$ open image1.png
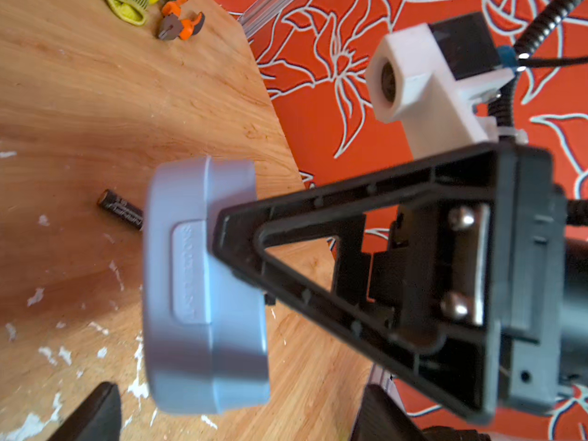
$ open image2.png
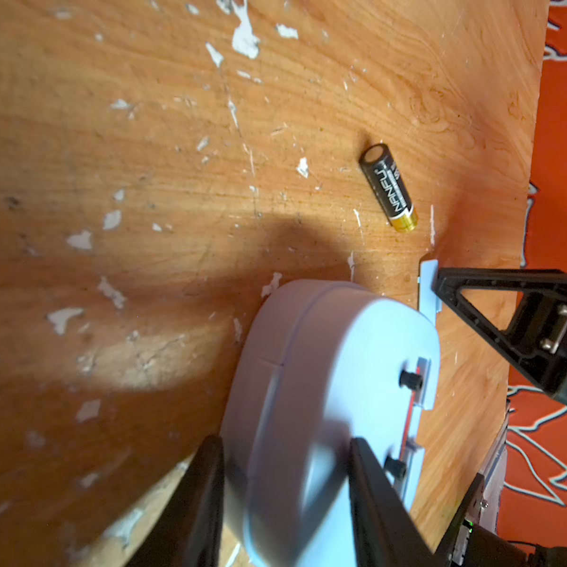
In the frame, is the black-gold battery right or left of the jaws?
right

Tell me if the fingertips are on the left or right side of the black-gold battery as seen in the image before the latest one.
right

